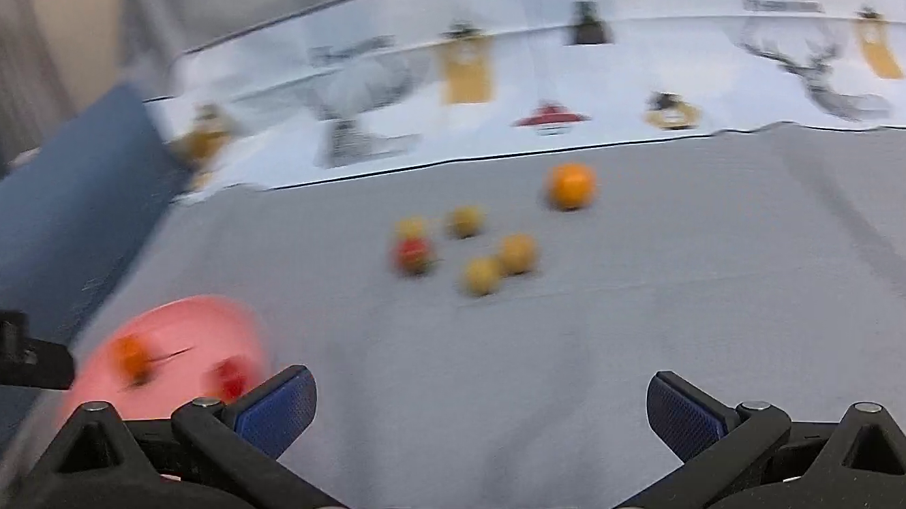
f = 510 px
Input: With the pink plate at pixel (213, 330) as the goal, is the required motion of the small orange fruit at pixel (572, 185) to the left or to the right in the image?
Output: Left.
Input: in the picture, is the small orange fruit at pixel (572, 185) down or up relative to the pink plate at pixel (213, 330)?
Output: Up.
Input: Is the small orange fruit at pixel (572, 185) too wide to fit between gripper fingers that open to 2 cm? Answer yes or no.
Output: Yes.
